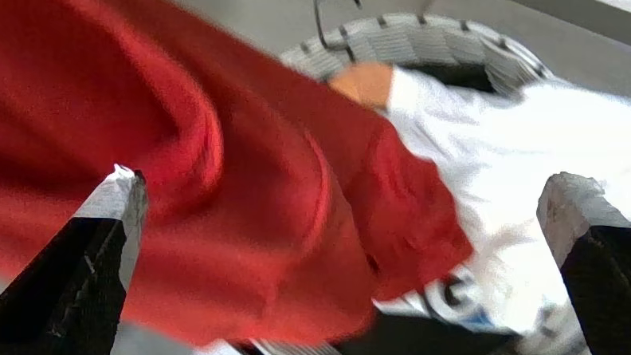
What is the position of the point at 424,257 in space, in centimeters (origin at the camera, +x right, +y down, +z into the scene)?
(8.5, 6.3, 40.1)

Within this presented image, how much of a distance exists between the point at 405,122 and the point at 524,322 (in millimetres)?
194

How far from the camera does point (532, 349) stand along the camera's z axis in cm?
39.9

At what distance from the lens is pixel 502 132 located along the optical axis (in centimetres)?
42.3

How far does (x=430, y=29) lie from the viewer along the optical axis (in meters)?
0.490

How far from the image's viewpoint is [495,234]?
0.401 m

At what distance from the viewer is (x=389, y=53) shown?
1.725 feet

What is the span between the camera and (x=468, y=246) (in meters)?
0.409

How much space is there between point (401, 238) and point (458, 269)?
0.221ft

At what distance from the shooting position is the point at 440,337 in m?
0.456

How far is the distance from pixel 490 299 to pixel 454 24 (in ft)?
0.807

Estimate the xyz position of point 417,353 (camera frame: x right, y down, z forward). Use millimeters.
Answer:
(93, 161, 466)

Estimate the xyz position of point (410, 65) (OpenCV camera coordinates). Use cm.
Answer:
(9.7, -11.3, 53.6)

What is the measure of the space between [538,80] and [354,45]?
179mm

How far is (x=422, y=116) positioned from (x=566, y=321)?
7.94 inches

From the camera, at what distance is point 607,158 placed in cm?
38.8

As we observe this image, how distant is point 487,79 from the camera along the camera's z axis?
497 mm
